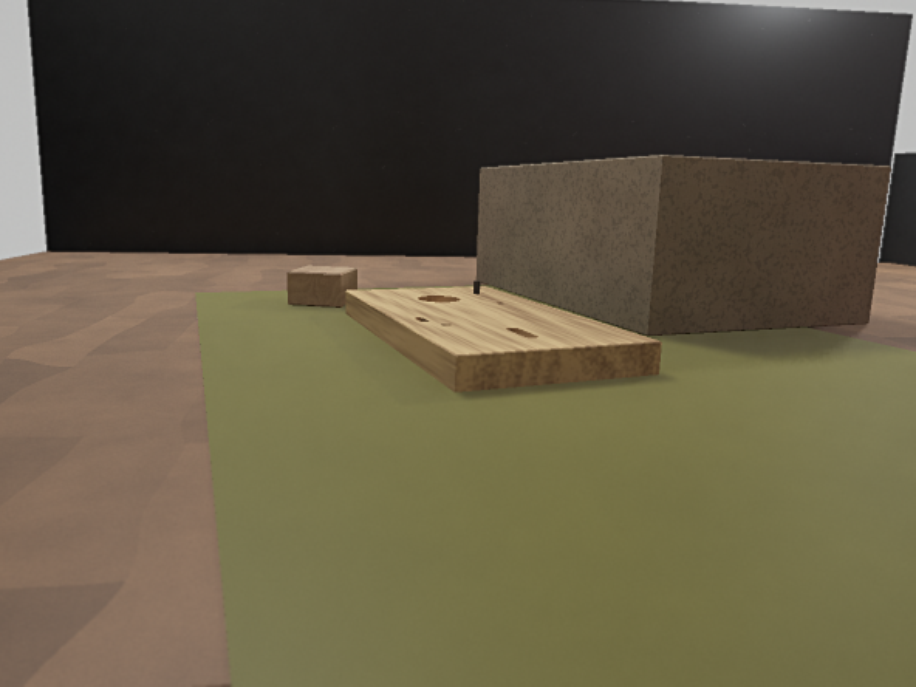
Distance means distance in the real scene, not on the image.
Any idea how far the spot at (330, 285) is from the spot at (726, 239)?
About 24.1 cm.
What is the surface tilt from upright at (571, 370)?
About 0°.
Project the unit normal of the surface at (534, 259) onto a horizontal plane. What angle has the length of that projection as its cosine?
About 0°.
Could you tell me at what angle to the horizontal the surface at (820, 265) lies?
About 90°.
